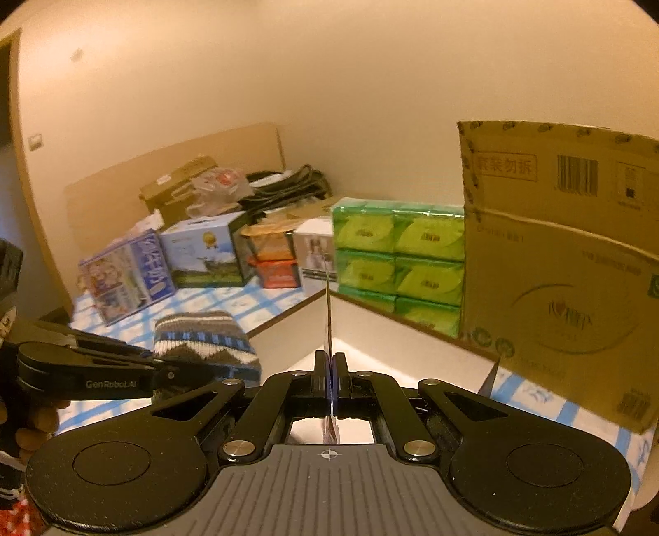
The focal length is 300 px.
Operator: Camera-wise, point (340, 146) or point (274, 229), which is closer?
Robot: point (274, 229)
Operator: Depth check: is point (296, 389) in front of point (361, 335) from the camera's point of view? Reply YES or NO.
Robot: YES
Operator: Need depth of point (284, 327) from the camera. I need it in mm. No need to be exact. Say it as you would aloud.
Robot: five hundred thirty-two millimetres
